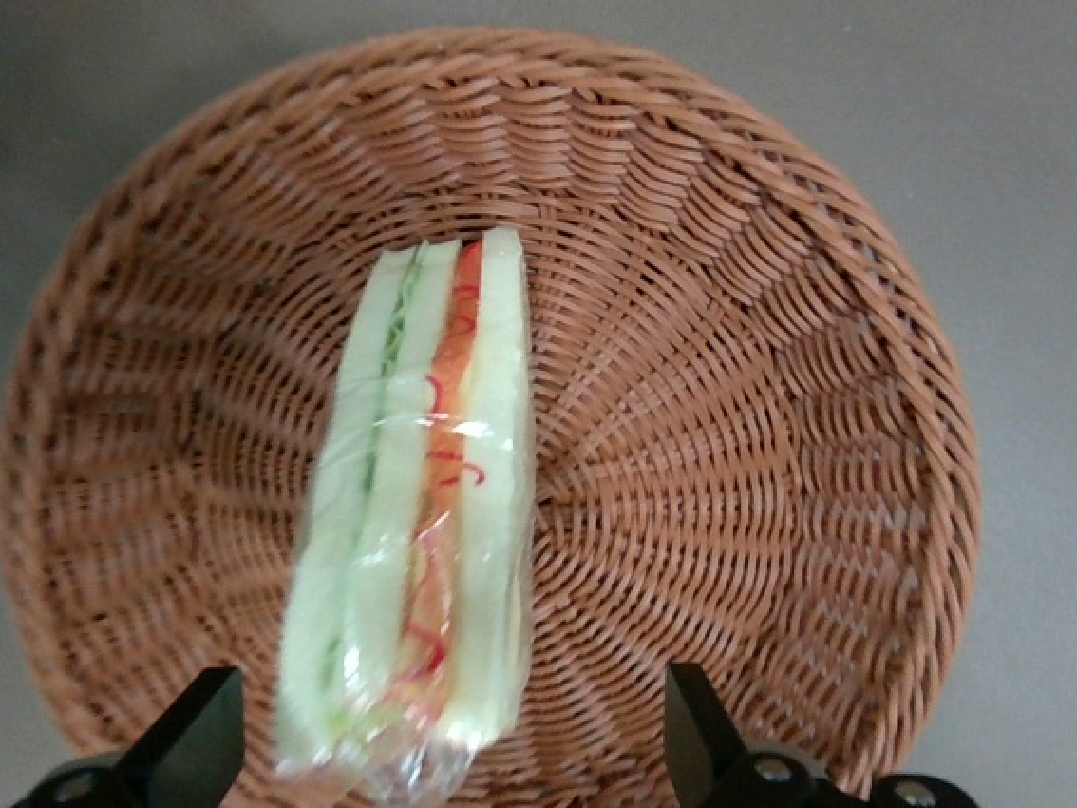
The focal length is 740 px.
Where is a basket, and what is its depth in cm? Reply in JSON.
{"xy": [741, 405], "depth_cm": 25.1}
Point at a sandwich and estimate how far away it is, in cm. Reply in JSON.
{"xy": [418, 519], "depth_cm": 16.9}
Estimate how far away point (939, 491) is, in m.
0.211
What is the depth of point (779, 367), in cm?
25.0
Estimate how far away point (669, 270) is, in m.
0.246
